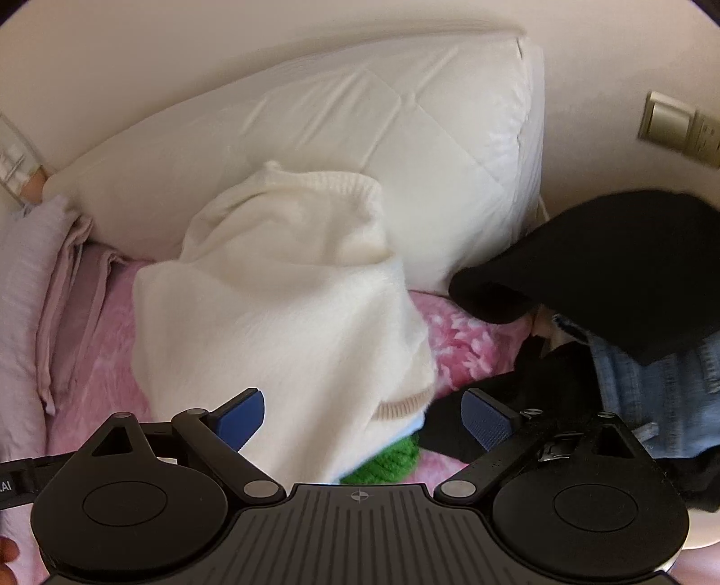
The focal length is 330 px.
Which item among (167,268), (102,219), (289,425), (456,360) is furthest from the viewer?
(102,219)

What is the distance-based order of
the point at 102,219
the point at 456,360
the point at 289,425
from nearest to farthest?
the point at 289,425, the point at 456,360, the point at 102,219

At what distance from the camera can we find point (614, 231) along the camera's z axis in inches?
11.18

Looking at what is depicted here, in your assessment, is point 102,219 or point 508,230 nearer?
point 508,230

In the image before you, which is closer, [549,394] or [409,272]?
[549,394]

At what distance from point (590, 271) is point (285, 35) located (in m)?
0.514

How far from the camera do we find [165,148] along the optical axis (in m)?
0.426

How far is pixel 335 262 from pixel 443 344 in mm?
168

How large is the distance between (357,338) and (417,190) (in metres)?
0.163

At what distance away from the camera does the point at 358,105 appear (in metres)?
0.298

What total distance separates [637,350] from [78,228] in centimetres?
101.9

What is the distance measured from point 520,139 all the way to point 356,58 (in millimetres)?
205

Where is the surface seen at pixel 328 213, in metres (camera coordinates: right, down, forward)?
(-0.035, -0.101, 0.341)

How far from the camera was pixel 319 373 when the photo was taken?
27.4 centimetres

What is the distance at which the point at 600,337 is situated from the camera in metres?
0.271

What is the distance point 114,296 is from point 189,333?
2.167 feet

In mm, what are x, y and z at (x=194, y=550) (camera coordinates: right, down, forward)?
(-26, 38, 38)

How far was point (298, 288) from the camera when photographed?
0.284 m

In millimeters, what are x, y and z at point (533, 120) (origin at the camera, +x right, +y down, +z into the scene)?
(200, -221, 308)

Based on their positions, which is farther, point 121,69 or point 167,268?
point 121,69

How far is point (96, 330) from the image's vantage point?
660 millimetres

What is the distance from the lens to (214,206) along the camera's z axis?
393 millimetres

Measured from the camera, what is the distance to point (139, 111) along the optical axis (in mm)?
524
